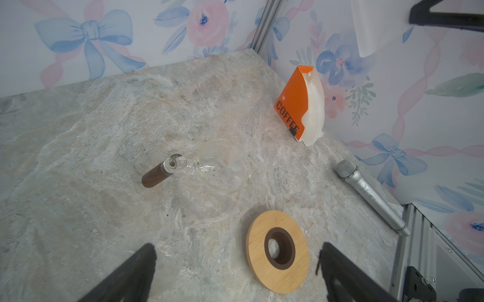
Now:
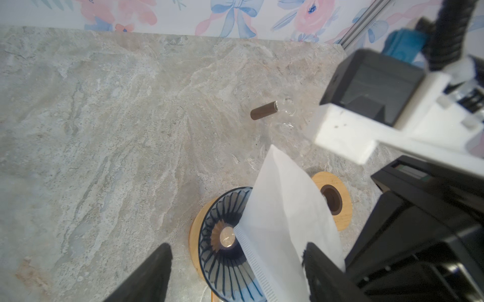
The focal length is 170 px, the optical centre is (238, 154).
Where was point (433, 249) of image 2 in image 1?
moved
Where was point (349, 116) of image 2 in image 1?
moved
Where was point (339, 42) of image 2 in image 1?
[251, 46]
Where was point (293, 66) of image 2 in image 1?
[202, 89]
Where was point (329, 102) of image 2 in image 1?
moved
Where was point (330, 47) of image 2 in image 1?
[242, 54]
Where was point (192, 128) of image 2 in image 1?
[47, 243]
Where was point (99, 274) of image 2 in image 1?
out of view
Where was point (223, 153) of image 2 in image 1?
[113, 256]
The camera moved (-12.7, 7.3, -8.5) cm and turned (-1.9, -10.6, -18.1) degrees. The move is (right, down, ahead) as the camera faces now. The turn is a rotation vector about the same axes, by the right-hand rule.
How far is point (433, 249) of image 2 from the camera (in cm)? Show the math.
Match in image 1: it moved, so can't triangulate
Depth by eye ≈ 8.0 cm
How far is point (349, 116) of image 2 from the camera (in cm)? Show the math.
Match in image 1: it moved, so can't triangulate
Depth by eye ≈ 7.9 cm
